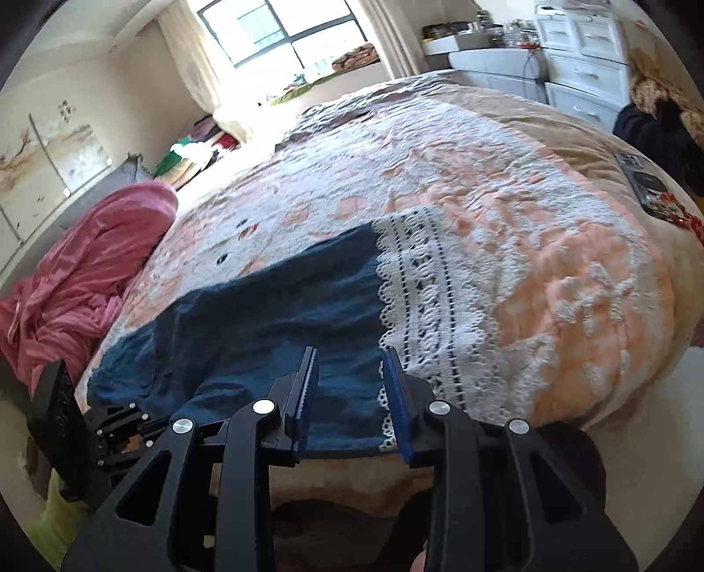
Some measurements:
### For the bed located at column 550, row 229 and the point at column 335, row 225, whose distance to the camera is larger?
point at column 335, row 225

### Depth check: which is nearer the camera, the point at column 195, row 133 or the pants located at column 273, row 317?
pants located at column 273, row 317

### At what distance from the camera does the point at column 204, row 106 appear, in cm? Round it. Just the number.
206

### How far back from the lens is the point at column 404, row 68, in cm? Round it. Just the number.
198

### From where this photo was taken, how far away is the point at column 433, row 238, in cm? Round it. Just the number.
21

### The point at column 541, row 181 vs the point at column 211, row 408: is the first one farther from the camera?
yes

